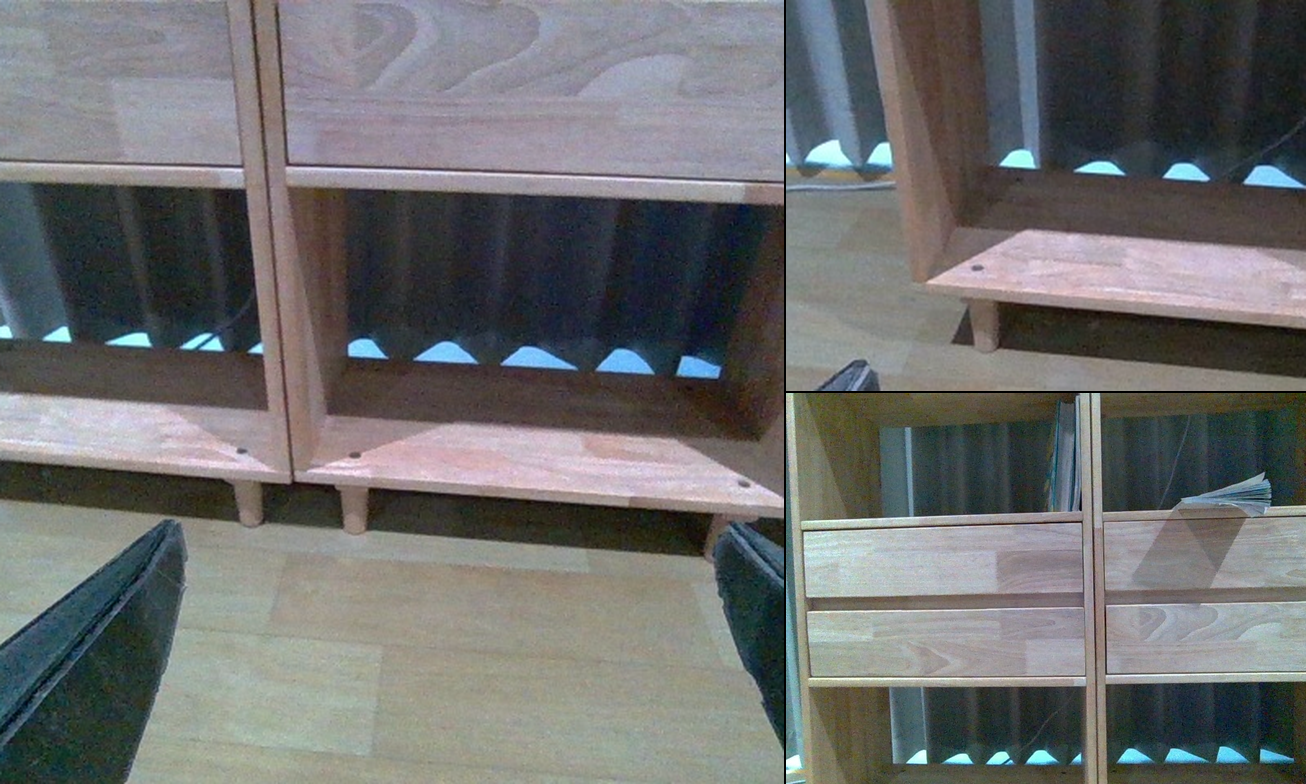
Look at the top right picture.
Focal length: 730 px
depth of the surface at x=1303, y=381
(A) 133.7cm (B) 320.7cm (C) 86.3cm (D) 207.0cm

(C)

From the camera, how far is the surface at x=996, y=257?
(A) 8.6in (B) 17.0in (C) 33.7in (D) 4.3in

(C)

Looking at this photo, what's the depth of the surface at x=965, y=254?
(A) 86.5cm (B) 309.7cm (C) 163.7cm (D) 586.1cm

(A)

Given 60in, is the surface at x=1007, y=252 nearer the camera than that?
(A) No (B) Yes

(B)

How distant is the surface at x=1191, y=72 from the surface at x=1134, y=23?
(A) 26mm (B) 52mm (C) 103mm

(C)

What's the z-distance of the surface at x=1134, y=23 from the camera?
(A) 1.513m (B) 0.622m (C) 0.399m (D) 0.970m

(D)

